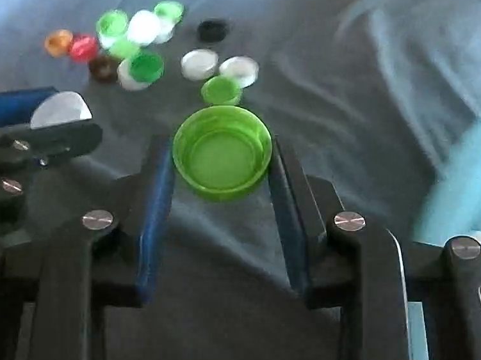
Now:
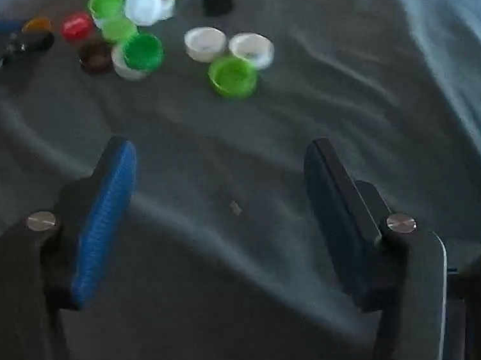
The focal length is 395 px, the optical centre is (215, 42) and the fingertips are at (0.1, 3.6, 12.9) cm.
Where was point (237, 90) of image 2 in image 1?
[224, 104]
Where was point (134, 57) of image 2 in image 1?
[136, 72]
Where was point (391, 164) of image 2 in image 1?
[354, 170]
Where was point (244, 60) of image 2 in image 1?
[233, 79]
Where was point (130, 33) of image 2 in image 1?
[133, 51]
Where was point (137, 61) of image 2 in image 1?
[139, 75]
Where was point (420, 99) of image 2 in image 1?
[383, 119]
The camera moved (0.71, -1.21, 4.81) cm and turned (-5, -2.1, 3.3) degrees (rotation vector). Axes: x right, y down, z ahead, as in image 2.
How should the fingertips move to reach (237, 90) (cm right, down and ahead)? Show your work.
In image 1: (224, 104)
Lens distortion: small
Corrected for the turn = (224, 104) rotated by (5, 2.1, -3.3) degrees = (241, 68)
Parallax in y = 68 - 90 = -22 px
Pixels from centre = 68 - 42 = 26 px
Depth = (focal length * move down - pixels from centre * move ahead) / parallax = (395 * (-1.21) - 26 * 4.81) / (-22) = (-477.95 - 125.06) / (-22) = -603.01 / (-22) = 27.4 cm
Right of the camera = (x - centre x) * depth / focal length = (237 - 215) * 27.4 / 395 = 1.5 cm
Down from the camera = (y - centre y) * depth / focal length = (90 - 42) * 27.4 / 395 = 3.3 cm
Offset = (right, down, depth) - fingertips = (1.5, 3.3, 27.4) - (0.1, 3.6, 12.9) = (1.4, -0.3, 14.5) cm
Between the fingers? no
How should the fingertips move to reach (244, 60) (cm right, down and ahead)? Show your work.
In image 1: (233, 79)
Lens distortion: small
Corrected for the turn = (233, 79) rotated by (5, 2.1, -3.3) degrees = (249, 43)
Parallax in y = 43 - 60 = -17 px
Pixels from centre = 43 - 42 = 1 px
Depth = (focal length * move down - pixels from centre * move ahead) / parallax = (395 * (-1.21) - 1 * 4.81) / (-17) = (-477.95 - 4.81) / (-17) = -482.76 / (-17) = 28.4 cm
Right of the camera = (x - centre x) * depth / focal length = (244 - 215) * 28.4 / 395 = 2.1 cm
Down from the camera = (y - centre y) * depth / focal length = (60 - 42) * 28.4 / 395 = 1.3 cm
Offset = (right, down, depth) - fingertips = (2.1, 1.3, 28.4) - (0.1, 3.6, 12.9) = (2.0, -2.3, 15.5) cm
Between the fingers? no
